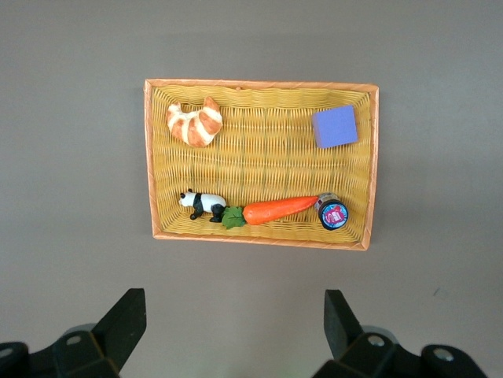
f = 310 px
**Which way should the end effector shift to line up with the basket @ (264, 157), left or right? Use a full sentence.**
Relative to my fingers, the basket @ (264, 157) is on my right.

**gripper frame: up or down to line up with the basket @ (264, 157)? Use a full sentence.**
To aim directly at the basket @ (264, 157), the end effector must shift, in its own frame, up.

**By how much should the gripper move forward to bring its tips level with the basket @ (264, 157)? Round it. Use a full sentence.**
Only counting the approach direction, the basket @ (264, 157) is forward of the fingertip plane by 43 centimetres.

